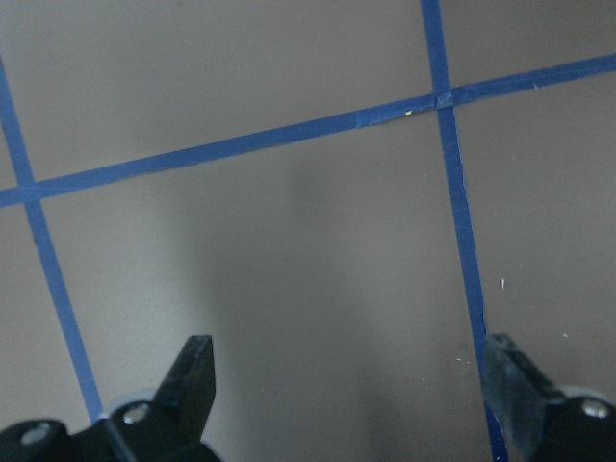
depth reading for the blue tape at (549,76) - 25.6cm
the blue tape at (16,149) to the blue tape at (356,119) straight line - 19.6cm
